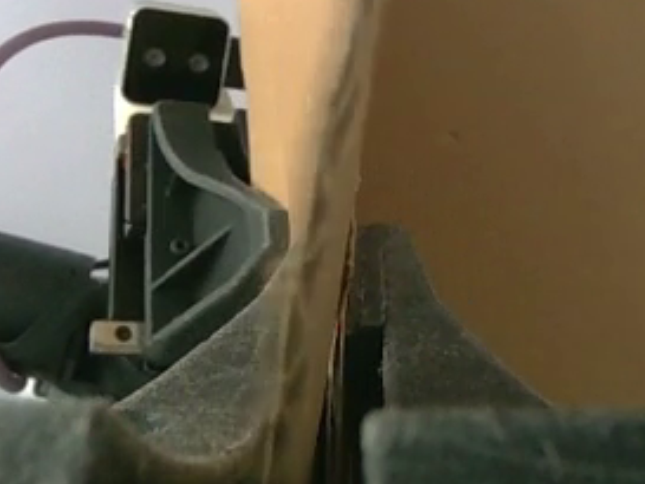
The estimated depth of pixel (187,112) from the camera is 357 mm.
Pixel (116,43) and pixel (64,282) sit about 527 mm from each other.
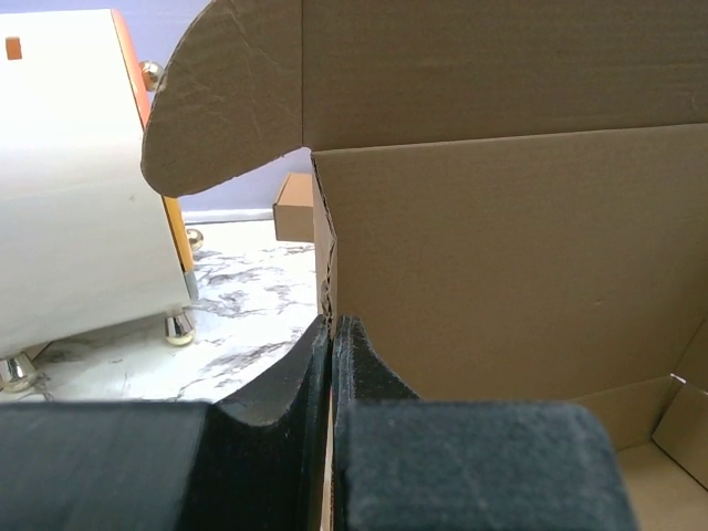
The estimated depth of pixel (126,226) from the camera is 277 mm.
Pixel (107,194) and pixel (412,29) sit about 220 mm from each other.
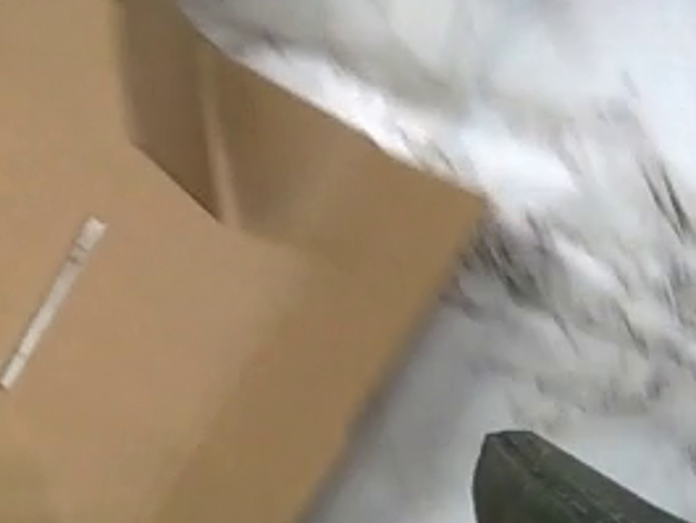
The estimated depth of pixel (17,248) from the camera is 313 mm.
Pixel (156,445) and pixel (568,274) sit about 121 mm from each other.
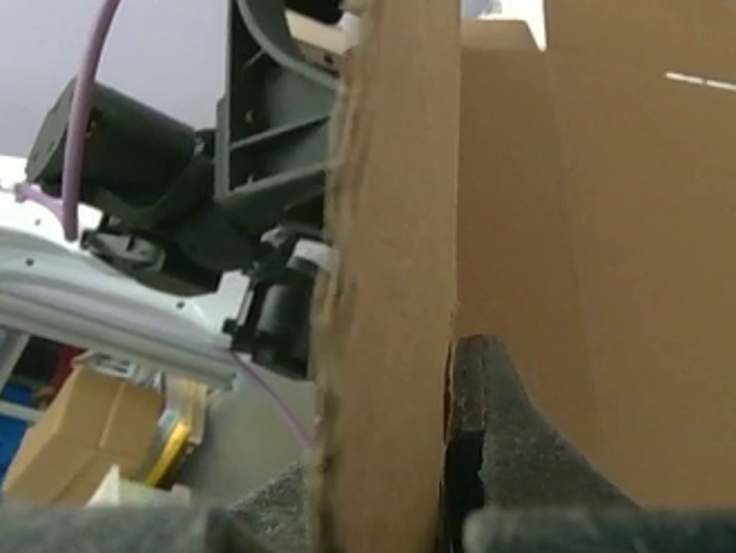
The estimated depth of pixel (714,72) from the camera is 401 mm.
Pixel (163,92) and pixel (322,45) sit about 533 mm from each other.
